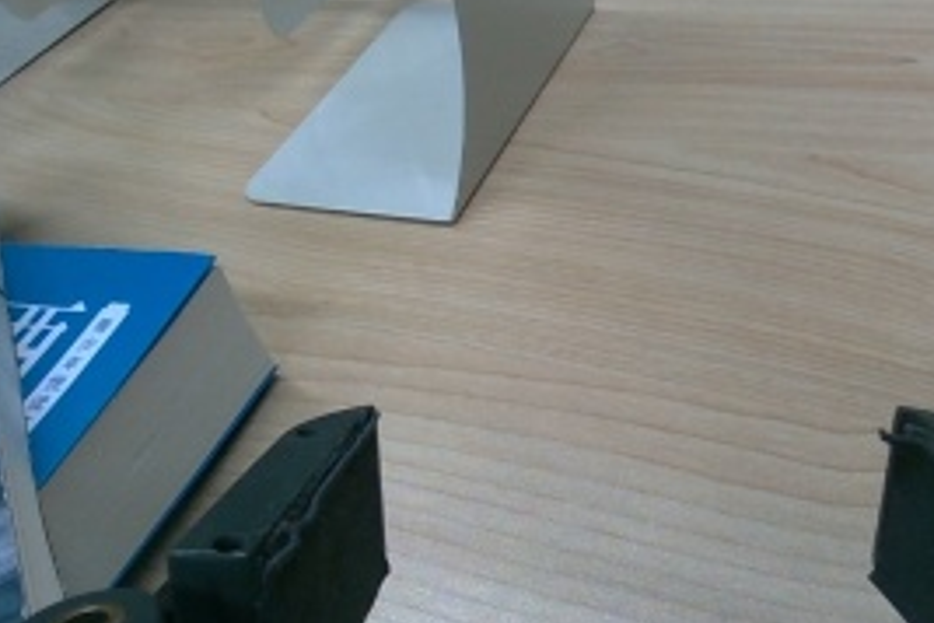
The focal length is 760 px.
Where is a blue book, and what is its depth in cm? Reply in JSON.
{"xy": [148, 362], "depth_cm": 15.7}
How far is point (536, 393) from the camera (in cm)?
18.8
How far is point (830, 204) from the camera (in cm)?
21.2
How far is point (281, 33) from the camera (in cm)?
28.8
